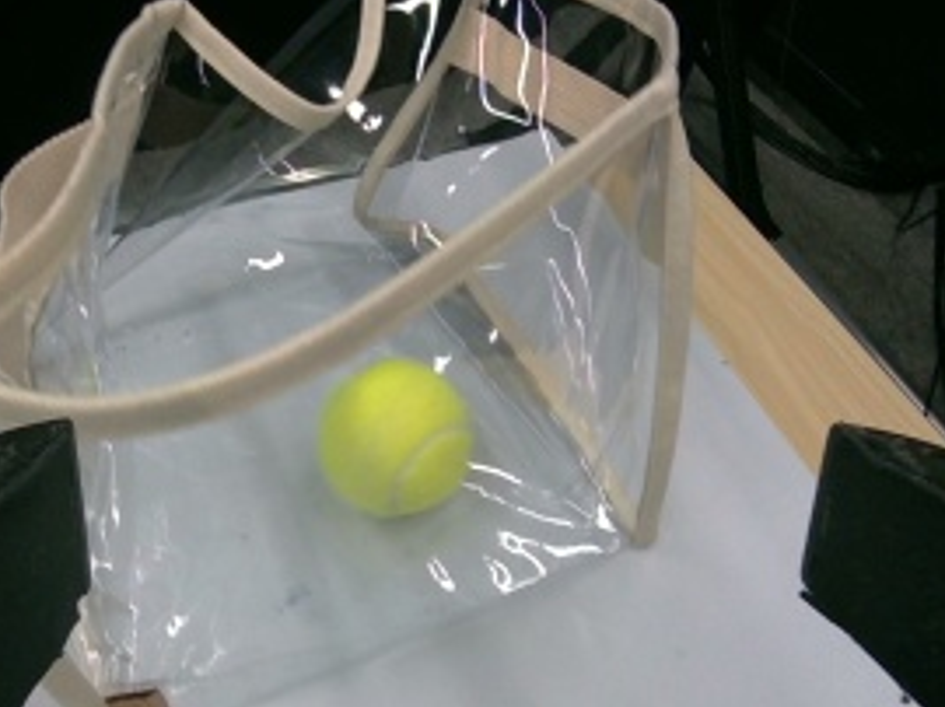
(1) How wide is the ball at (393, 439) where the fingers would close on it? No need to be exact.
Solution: 7 centimetres.
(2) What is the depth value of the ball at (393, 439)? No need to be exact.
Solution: 33 centimetres.
